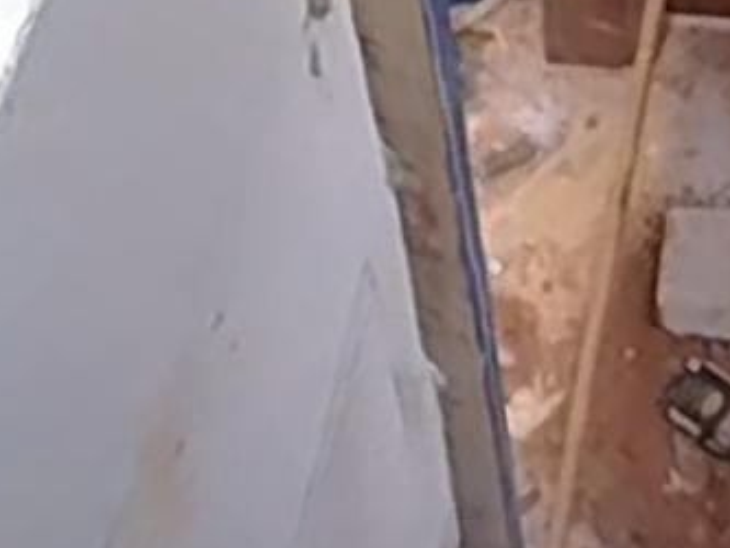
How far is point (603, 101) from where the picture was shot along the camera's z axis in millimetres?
2116

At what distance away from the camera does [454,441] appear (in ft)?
3.976

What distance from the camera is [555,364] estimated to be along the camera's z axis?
1.983 m

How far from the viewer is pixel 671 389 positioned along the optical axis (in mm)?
1884

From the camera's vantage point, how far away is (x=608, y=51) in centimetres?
211.9

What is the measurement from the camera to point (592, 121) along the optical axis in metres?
2.114

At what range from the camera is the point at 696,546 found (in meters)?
1.809

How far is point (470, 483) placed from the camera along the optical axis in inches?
49.08
